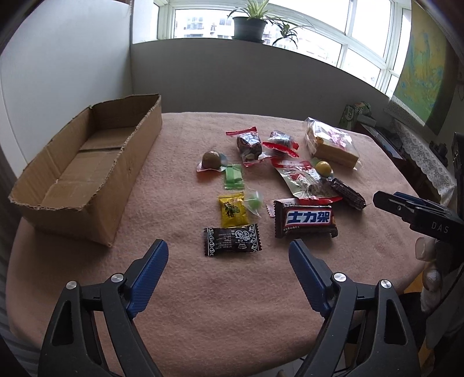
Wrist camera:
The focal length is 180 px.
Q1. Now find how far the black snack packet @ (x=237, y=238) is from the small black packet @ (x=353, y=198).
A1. About 6.4 in.

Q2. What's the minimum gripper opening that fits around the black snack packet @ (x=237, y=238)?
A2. About 0.9 in.

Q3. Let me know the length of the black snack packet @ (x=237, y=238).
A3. About 2.0 in.

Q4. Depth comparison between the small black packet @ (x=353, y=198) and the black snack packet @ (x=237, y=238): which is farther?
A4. The small black packet.

